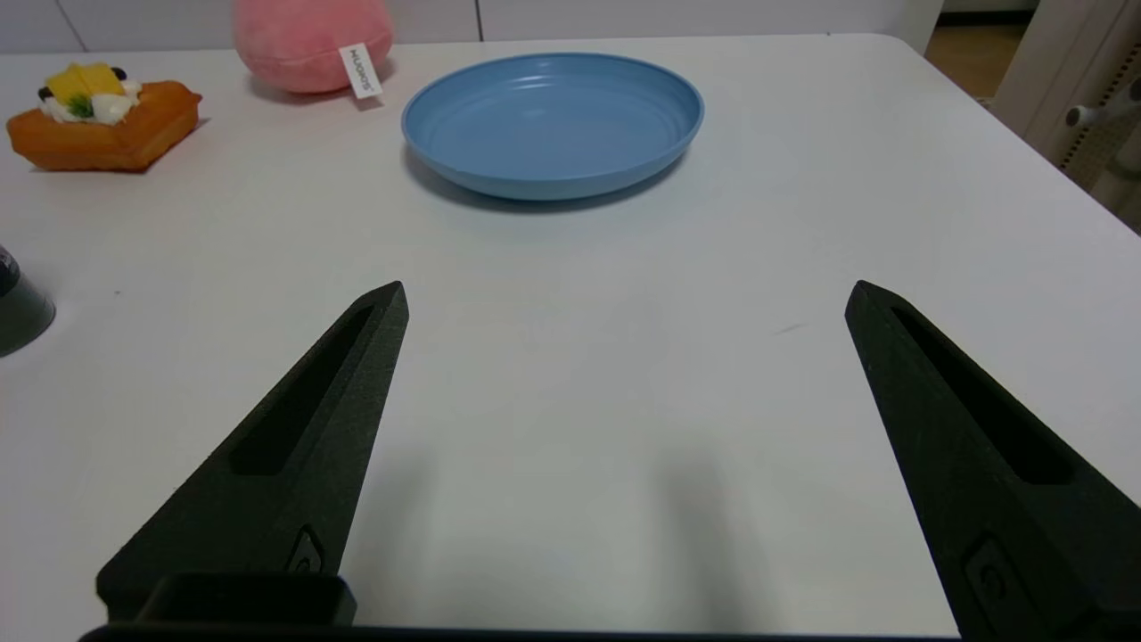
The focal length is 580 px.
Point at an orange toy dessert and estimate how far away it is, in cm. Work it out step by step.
Pixel: (109, 121)
Edges: (103, 169), (104, 64)
Size in the image = √((104 − 103)² + (169 − 64)²) = 105 px
Real size ≈ 6.8 cm
Distance = focal length × real size ÷ size in the image = 580 × 6.8 ÷ 105 = 37.6 cm
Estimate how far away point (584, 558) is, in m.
0.189
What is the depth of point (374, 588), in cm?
18.4
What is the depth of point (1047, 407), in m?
0.228
